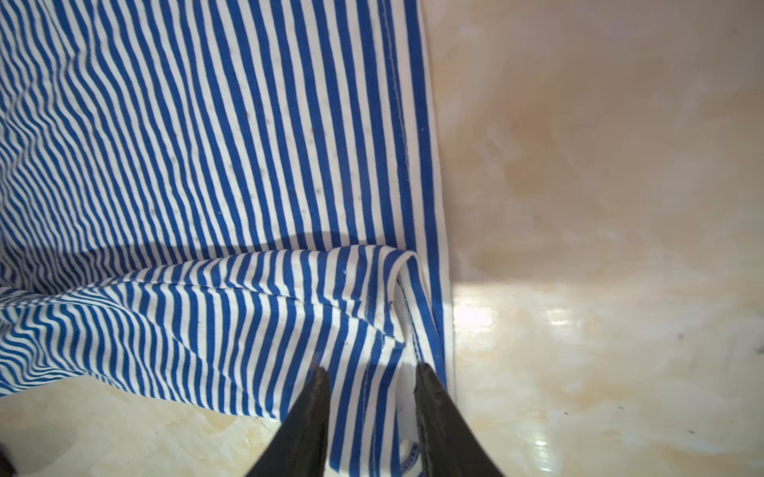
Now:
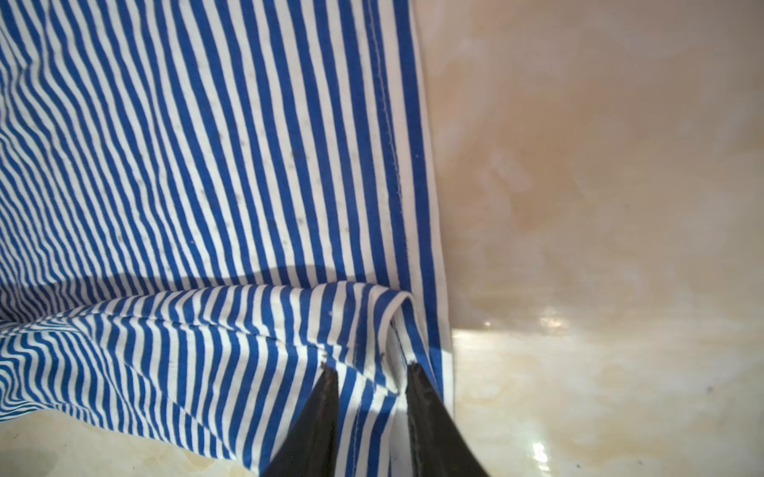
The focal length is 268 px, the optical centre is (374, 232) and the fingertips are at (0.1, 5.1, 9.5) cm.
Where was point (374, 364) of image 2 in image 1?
[384, 314]
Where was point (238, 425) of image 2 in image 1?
[261, 375]
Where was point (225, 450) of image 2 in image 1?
[248, 397]
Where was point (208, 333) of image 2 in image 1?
[233, 295]
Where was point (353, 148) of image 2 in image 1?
[366, 124]
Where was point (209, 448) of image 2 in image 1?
[229, 407]
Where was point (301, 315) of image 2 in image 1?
[319, 275]
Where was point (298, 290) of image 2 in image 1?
[315, 252]
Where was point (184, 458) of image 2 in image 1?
[204, 421]
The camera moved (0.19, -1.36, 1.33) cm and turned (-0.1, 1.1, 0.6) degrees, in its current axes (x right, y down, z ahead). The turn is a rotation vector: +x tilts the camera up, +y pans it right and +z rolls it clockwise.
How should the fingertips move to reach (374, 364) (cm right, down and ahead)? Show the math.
Match in image 1: (384, 314)
Lens distortion: small
Corrected for the turn = (384, 314) rotated by (0.1, -1.1, -0.6) degrees = (380, 313)
Shift in y = 313 − 364 = -51 px
Pixels from centre = 313 − 232 = 81 px
Depth = (focal length × move down − pixels from centre × move ahead) / shift = (268 × (-1.36) − 81 × 1.33) / (-51) = (-364.48 − 107.73) / (-51) = -472.21 / (-51) = 9.3 cm
Right of the camera ≈ 0.0 cm
Down from the camera ≈ 4.3 cm
From the fingertips = (right, down, depth) − fingertips = (0.0, 4.3, 9.3) − (0.1, 5.1, 9.5) = (-0.1, -0.8, -0.2) cm
If I closed now, would that point be between the fingertips? yes
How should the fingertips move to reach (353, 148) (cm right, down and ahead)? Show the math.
Match in image 1: (366, 124)
Lens distortion: small, but non-square pixels can throw off triangulation
Estimated depth ≈ 9.8 cm
Right of the camera ≈ -0.8 cm
Down from the camera ≈ -2.8 cm
From the fingertips = (right, down, depth) − fingertips = (-0.8, -2.8, 9.8) − (0.1, 5.1, 9.5) = (-0.9, -7.9, 0.3) cm
If I closed now, would that point be between the fingertips? no
